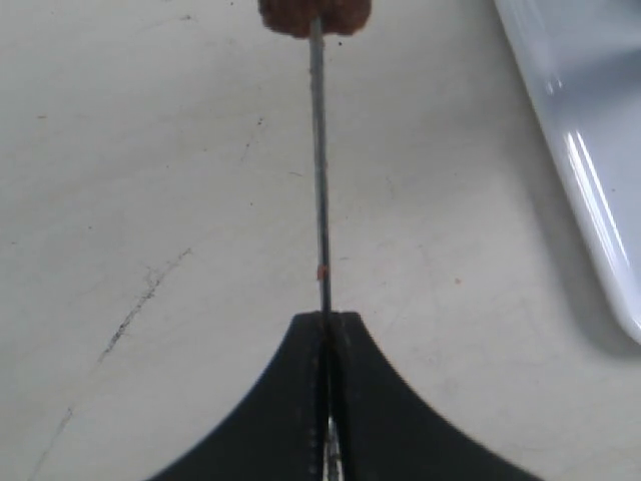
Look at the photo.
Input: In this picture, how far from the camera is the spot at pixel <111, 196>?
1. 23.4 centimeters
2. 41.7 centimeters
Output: 1
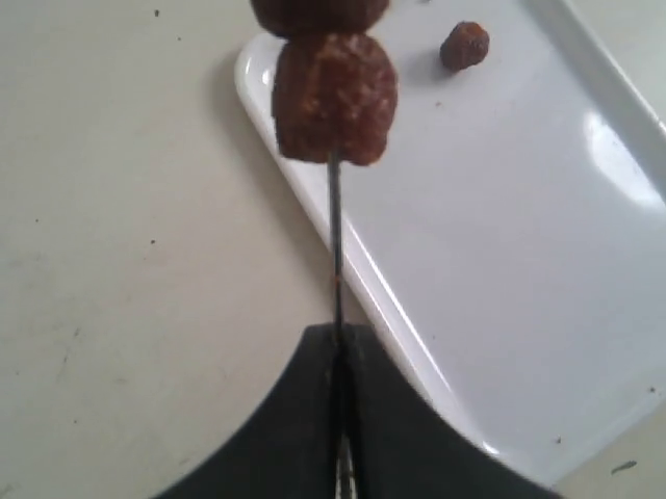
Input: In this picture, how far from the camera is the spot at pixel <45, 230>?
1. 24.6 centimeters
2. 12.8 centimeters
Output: 1
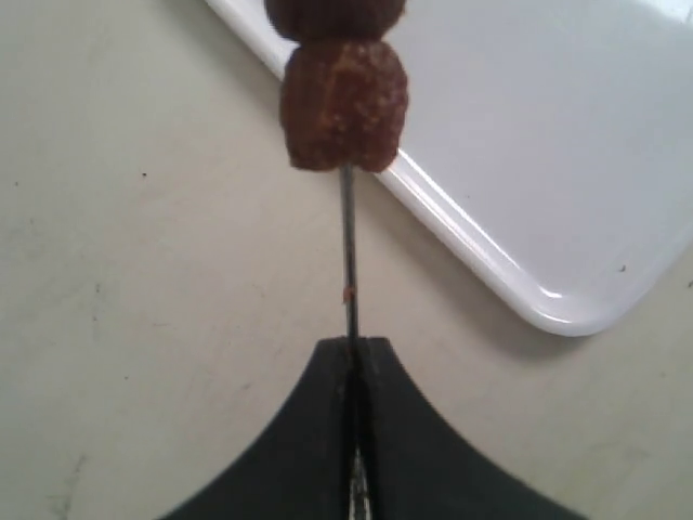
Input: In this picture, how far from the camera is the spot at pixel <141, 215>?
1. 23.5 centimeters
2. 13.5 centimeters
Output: 1
